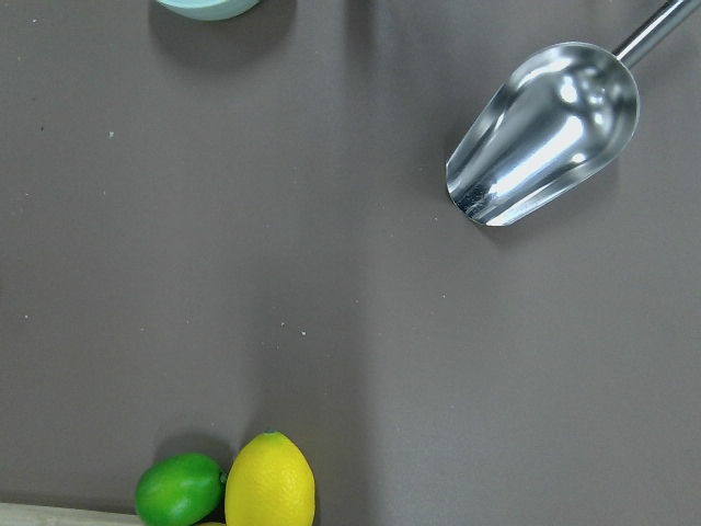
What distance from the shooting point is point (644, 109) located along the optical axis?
0.402 m

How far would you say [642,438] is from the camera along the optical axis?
38.6 centimetres

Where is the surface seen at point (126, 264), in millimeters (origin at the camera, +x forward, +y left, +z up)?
(443, 197, -3)

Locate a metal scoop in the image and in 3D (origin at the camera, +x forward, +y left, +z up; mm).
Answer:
(542, 138), at (383, -144, 93)

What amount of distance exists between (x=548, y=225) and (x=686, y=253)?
4.15 inches

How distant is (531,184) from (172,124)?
1.010ft

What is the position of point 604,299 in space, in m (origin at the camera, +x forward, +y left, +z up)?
(0.396, -0.197, -0.030)

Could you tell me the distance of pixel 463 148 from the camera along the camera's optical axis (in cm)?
39.6

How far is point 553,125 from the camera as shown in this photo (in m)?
0.382

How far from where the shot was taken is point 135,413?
43.3 cm

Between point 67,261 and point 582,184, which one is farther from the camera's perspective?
point 67,261

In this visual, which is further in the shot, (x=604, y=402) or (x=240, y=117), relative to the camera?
(x=240, y=117)

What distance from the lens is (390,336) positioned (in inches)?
16.24

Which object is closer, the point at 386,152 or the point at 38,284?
the point at 386,152

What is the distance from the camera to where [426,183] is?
0.418m

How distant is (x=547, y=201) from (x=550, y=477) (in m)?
0.213

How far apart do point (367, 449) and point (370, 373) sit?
61 mm

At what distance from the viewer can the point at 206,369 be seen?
428 mm
